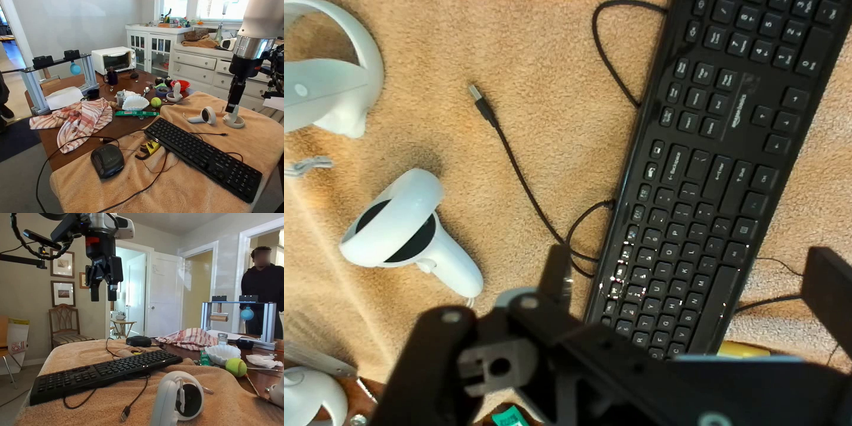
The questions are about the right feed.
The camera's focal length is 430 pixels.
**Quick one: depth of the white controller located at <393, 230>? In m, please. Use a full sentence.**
From the lens, the white controller located at <393, 230> is about 0.335 metres away.

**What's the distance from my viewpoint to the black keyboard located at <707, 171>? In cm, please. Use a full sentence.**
The z-distance from the camera to the black keyboard located at <707, 171> is 35.1 centimetres.

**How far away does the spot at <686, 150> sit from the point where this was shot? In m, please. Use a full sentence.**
Seen from the camera, the spot at <686, 150> lies at a depth of 0.347 metres.

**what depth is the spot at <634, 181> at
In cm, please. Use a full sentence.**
Measured from the camera, the spot at <634, 181> is 35.6 centimetres away.

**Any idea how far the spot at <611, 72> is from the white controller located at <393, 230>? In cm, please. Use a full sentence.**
The distance separating the spot at <611, 72> and the white controller located at <393, 230> is roughly 20.8 centimetres.

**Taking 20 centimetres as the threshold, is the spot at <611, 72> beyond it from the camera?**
Yep.

